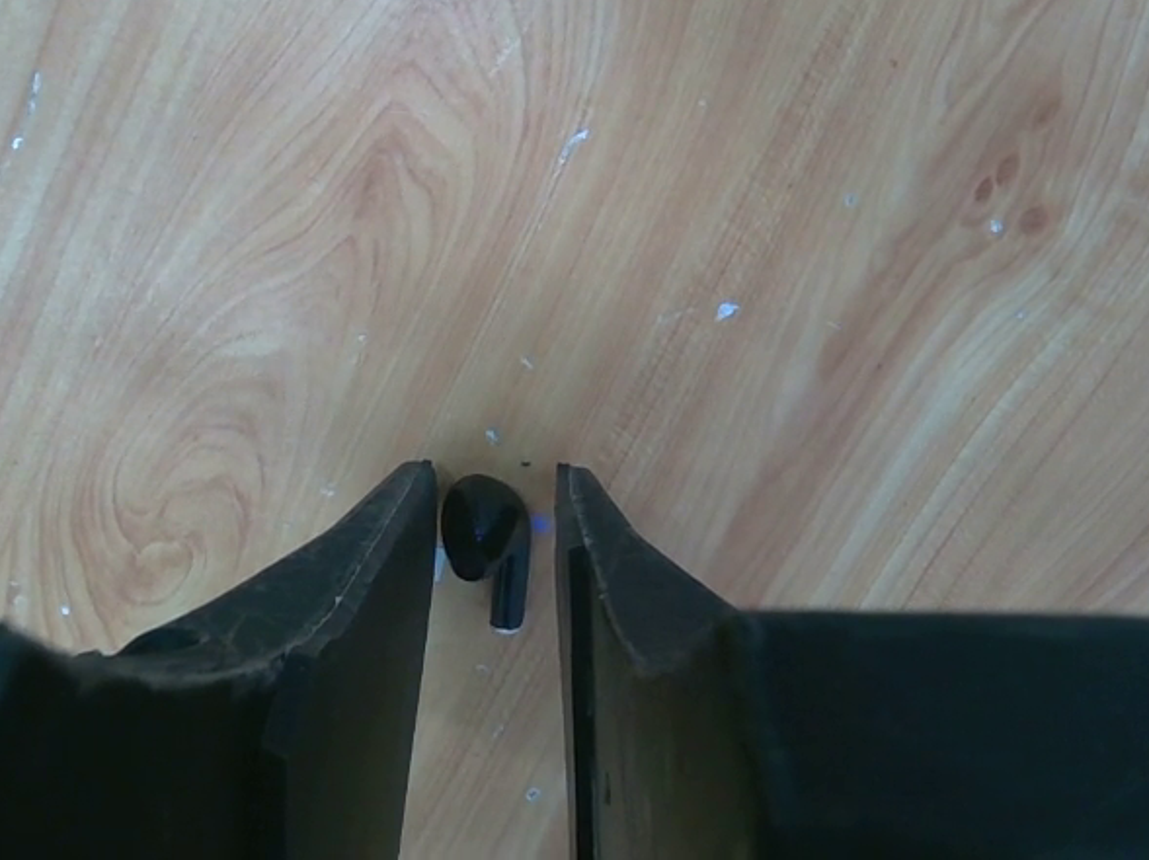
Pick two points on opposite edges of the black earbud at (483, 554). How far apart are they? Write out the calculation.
Physical size ≈ 1.5 cm
Endpoints: (447, 554), (527, 554)
Size in the image = 527 - 447 = 80 px
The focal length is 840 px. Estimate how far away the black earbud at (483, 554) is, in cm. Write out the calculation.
Distance from the camera = focal length * physical size / size in the image = 840 * 1.5 / 80 = 15.8 cm
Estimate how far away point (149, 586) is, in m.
0.153
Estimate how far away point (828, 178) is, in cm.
14.6
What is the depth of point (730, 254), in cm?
14.8
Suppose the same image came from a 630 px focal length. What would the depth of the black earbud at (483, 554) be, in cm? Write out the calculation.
Distance from the camera = focal length * physical size / size in the image = 630 * 1.5 / 80 = 11.8 cm
